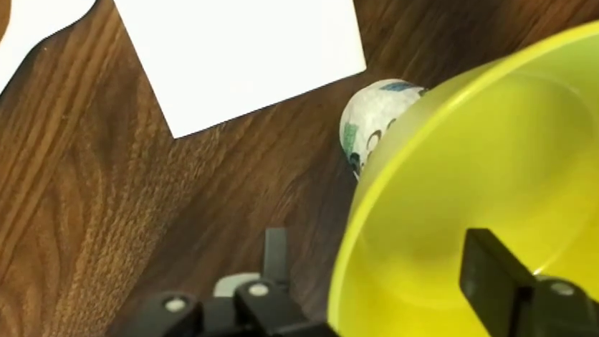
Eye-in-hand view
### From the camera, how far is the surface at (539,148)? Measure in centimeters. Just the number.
21.9

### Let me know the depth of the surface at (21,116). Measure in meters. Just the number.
0.289

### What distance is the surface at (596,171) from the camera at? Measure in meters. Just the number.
0.226

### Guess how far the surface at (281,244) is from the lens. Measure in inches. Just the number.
5.8

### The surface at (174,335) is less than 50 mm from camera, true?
no

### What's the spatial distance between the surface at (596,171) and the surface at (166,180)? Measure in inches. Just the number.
9.0

